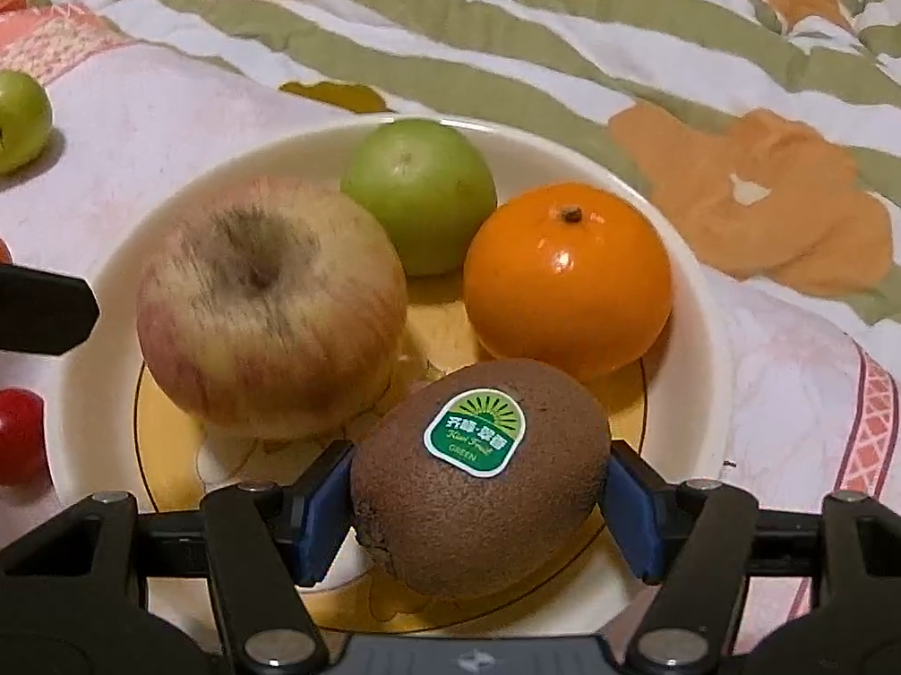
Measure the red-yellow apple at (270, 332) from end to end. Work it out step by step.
Actual size: about 6.8 cm
Edge pixels: (266, 440), (276, 178)
Size in the image = sqrt((276 - 266)^2 + (440 - 178)^2) = 262 px
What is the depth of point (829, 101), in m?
0.611
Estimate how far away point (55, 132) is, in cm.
31.1
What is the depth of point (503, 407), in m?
0.127
